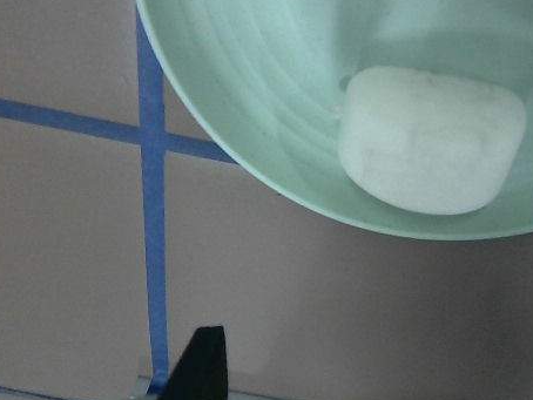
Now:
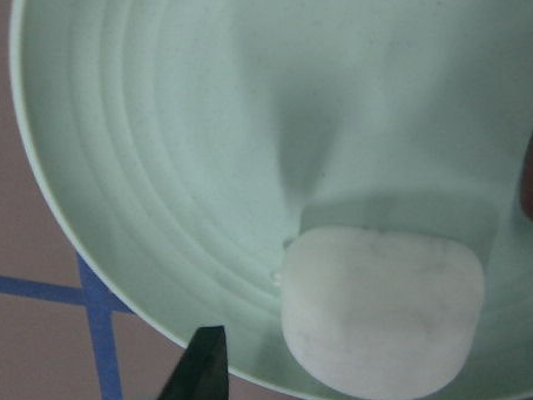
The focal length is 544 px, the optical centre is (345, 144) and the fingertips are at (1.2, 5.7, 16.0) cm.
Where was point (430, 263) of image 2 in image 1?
[481, 95]
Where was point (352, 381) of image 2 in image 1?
[408, 194]
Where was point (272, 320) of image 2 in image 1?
[324, 157]
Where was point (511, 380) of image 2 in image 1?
out of view
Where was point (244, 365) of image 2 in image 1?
[299, 191]
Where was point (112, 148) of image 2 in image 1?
out of view
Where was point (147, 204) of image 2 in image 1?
[220, 34]
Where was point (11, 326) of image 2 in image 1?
[65, 164]
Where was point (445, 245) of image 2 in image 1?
[491, 87]
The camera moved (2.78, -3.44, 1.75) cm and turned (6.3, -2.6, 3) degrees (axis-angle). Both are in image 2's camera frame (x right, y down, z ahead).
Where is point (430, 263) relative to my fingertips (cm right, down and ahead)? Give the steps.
Same point in image 1: (481, 95)
Lens distortion: small
Without the rotation = (481, 95) rotated by (-6.3, 2.6, -3) degrees = (506, 147)
Parallax in y = 147 − 263 = -116 px
Pixels from centre = 147 − 144 = 3 px
Depth = (focal length × move down − pixels from centre × move ahead) ÷ parallax = (544 × (-3.44) − 3 × 1.75) ÷ (-116) = (-1871.36 − 5.25) ÷ (-116) = -1876.61 ÷ (-116) = 16.2 cm
Right of the camera = (x − centre x) × depth ÷ focal length = (430 − 345) × 16.2 ÷ 544 = 2.5 cm
Down from the camera = (y − centre y) × depth ÷ focal length = (263 − 144) × 16.2 ÷ 544 = 3.5 cm
From the fingertips = (right, down, depth) − fingertips = (2.5, 3.5, 16.2) − (1.2, 5.7, 16.0) = (1.3, -2.2, 0.2) cm
If I closed now, would that point be between the fingertips? no
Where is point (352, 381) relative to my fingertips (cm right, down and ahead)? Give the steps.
Same point in image 1: (408, 194)
Lens distortion: small
Without the rotation = (408, 194) rotated by (-6.3, 2.6, -3) degrees = (439, 252)
Parallax in y = 252 − 381 = -129 px
Pixels from centre = 252 − 144 = 108 px
Depth = (focal length × move down − pixels from centre × move ahead) ÷ parallax = (544 × (-3.44) − 108 × 1.75) ÷ (-129) = (-1871.36 − 189) ÷ (-129) = -2060.36 ÷ (-129) = 16.0 cm
Right of the camera = (x − centre x) × depth ÷ focal length = (352 − 345) × 16.0 ÷ 544 = 0.2 cm
Down from the camera = (y − centre y) × depth ÷ focal length = (381 − 144) × 16.0 ÷ 544 = 7.0 cm
From the fingertips = (right, down, depth) − fingertips = (0.2, 7.0, 16.0) − (1.2, 5.7, 16.0) = (-1.0, 1.3, 0.0) cm
If I closed now, would that point be between the fingertips? maybe
